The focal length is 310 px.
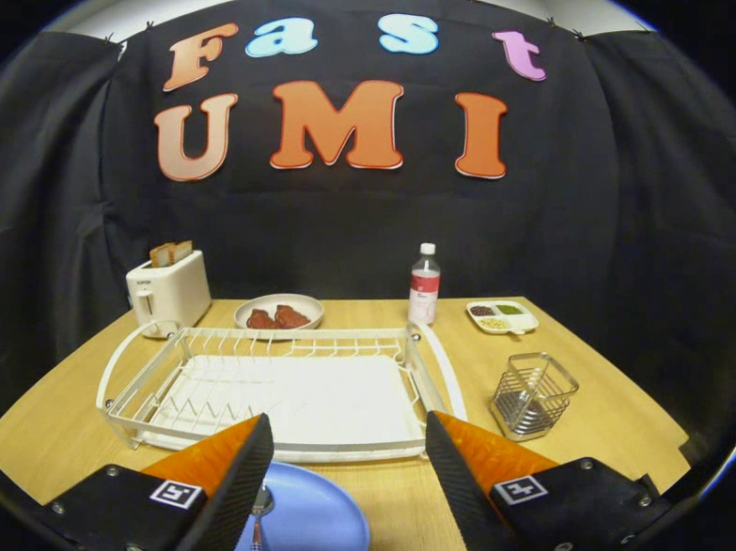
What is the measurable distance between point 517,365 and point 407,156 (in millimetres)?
647

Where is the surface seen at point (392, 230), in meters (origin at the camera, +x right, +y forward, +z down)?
(0.067, 0.827, -0.141)

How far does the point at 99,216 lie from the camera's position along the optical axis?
2.289 ft

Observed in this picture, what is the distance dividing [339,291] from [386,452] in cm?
64.2

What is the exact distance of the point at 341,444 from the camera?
228 millimetres

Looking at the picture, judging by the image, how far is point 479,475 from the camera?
0.079 m

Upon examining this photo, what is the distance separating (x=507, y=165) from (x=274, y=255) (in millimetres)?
733

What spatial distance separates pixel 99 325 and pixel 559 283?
4.886 ft

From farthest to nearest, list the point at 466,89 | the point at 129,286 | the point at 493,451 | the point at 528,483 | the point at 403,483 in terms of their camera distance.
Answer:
the point at 466,89 > the point at 129,286 > the point at 403,483 > the point at 493,451 > the point at 528,483

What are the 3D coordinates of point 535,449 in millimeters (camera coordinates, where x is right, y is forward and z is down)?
(200, 262, 224)

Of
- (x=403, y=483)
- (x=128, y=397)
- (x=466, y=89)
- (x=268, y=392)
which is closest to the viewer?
(x=403, y=483)

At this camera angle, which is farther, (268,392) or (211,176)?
(211,176)

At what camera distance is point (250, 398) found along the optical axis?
14.51 inches

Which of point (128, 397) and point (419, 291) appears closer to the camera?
point (128, 397)

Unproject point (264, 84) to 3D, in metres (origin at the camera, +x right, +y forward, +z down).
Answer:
(-0.275, 0.673, -0.631)

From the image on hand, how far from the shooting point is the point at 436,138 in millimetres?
746

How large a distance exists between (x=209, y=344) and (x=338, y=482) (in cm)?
40.2

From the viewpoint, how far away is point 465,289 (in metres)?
0.885

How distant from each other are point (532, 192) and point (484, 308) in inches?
17.32

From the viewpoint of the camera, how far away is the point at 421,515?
186mm

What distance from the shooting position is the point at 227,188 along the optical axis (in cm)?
77.0

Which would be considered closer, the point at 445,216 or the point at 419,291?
the point at 419,291

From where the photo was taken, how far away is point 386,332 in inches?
18.62
